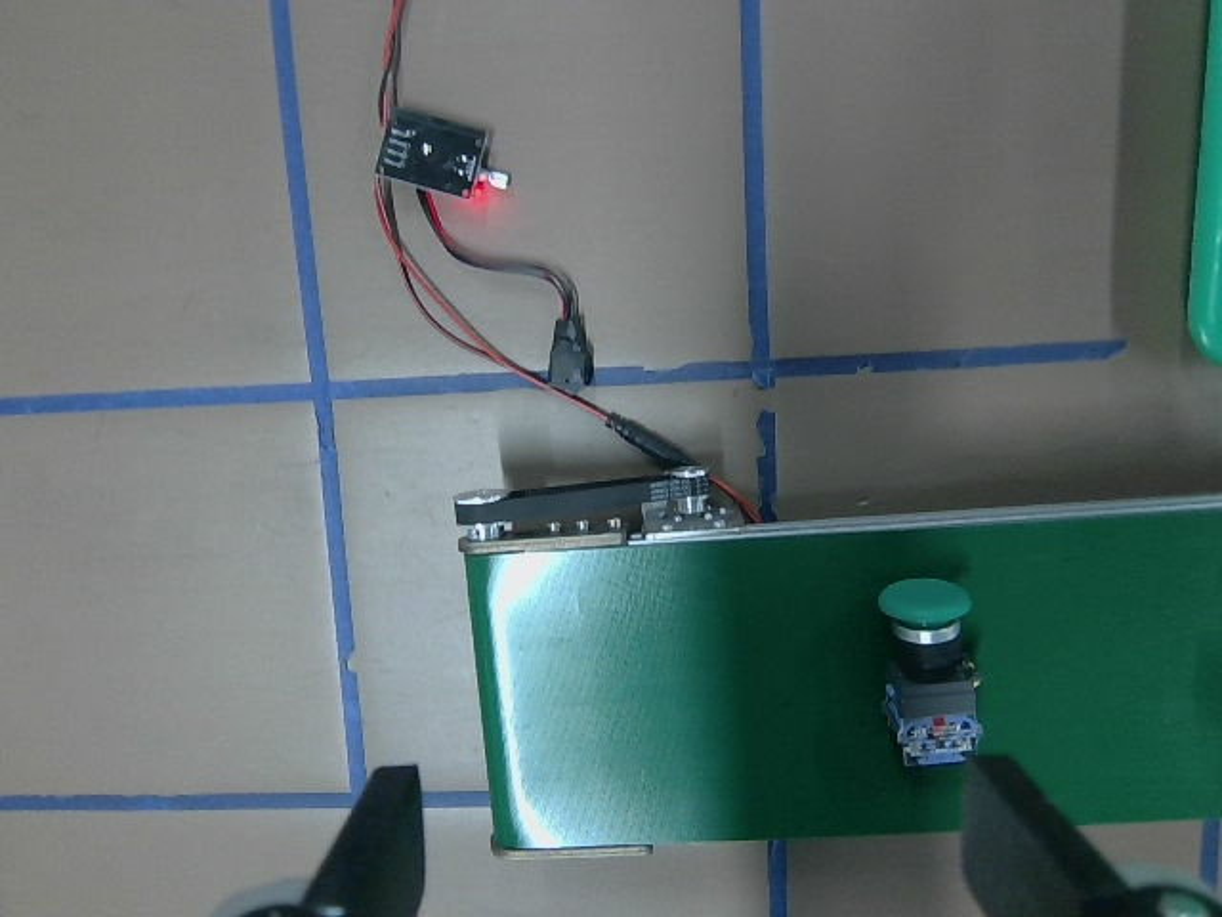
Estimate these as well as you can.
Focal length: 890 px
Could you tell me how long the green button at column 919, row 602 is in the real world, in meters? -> Somewhere around 0.04 meters.
